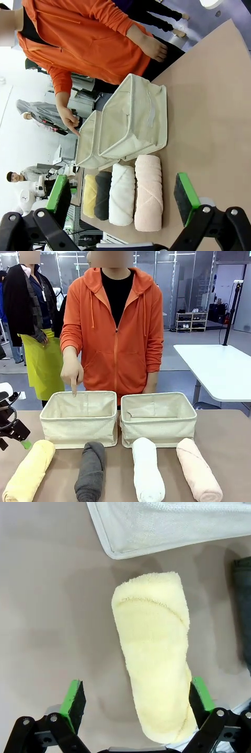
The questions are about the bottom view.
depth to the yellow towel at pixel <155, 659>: 18.8cm.
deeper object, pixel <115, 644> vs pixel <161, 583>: Pixel <115, 644>.
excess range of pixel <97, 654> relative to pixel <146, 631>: 6.1cm.
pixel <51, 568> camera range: 21.5cm.
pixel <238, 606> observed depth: 26.3cm.
